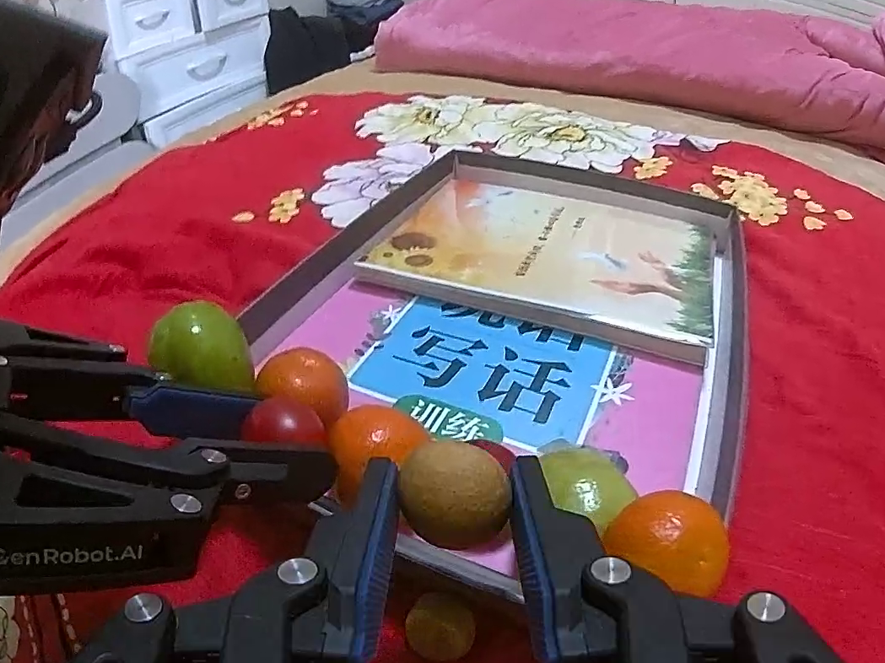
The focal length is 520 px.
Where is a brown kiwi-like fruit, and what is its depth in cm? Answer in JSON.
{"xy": [455, 492], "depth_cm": 10.4}
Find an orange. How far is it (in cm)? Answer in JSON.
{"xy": [671, 534], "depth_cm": 11.7}
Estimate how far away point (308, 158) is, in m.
0.45
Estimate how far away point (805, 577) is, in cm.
14.5
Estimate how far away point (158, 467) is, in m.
0.10
